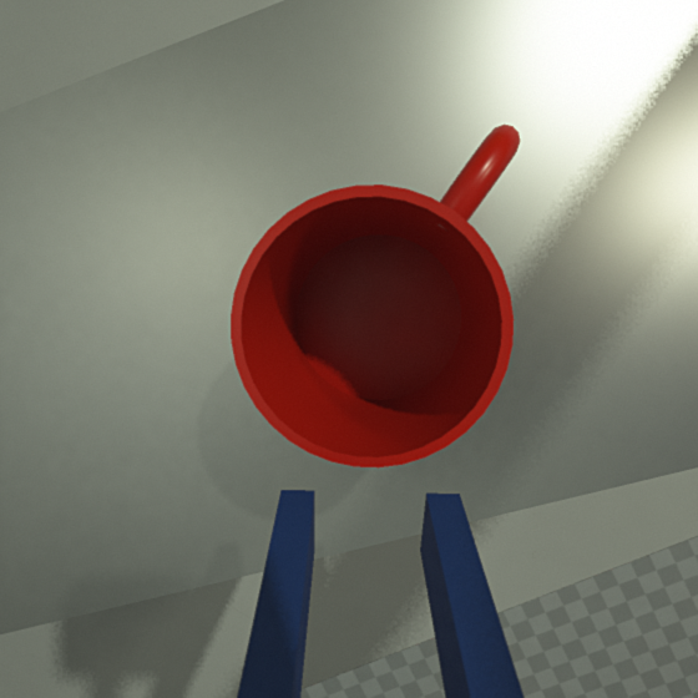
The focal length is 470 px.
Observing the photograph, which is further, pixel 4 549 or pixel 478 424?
pixel 4 549

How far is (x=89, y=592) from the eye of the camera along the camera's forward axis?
0.760 feet

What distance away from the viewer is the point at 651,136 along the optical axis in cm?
18.6

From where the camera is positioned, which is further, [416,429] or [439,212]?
[416,429]

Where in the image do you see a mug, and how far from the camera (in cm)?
(378, 318), 20.0 cm

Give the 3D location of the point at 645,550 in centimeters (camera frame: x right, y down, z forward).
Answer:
(12.9, 8.8, 20.5)

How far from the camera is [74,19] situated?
8.00 inches

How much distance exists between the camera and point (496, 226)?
19.5 cm

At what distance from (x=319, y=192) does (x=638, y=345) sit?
0.148 m

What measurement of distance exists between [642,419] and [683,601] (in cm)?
104.6

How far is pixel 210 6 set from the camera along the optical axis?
0.197 metres

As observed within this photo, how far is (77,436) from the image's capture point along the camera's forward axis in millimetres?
223

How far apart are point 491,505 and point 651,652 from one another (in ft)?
3.580

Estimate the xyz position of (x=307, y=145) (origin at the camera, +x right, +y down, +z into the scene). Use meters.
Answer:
(-0.018, -0.086, 0.199)

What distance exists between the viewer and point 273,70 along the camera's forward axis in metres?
0.197

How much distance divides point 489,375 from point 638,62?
0.499 feet

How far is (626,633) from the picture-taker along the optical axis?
96.5 cm

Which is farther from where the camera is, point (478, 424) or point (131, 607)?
point (131, 607)
